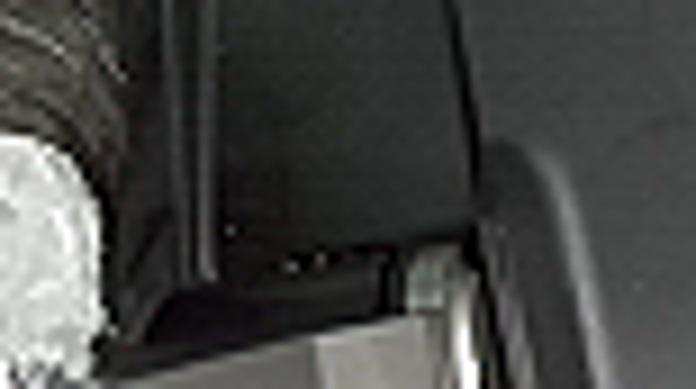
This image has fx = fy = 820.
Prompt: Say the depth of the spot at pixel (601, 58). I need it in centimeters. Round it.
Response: 45cm.

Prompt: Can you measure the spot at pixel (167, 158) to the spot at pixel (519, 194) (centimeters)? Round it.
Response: About 25cm.

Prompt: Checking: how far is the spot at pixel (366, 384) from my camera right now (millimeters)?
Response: Depth: 303mm.

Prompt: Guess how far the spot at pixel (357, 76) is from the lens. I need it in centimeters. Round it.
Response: Close to 55cm.

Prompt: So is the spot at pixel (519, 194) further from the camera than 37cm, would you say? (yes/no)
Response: yes

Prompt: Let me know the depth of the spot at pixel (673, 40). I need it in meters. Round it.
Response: Roughly 0.44m from the viewpoint.

